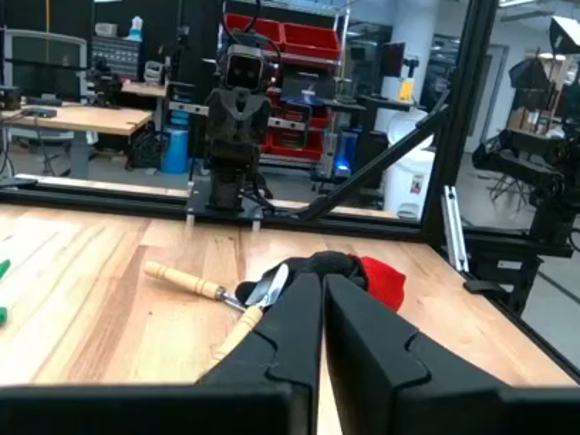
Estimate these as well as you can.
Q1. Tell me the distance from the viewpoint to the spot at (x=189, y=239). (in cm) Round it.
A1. 68 centimeters

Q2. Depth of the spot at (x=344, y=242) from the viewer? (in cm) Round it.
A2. 77 centimeters

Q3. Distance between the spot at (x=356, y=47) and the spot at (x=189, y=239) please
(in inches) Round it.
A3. 184 inches

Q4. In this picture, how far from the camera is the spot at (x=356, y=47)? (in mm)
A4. 4887 millimeters

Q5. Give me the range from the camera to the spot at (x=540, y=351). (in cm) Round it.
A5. 51 centimeters

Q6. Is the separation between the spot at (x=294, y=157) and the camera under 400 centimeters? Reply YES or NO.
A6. NO

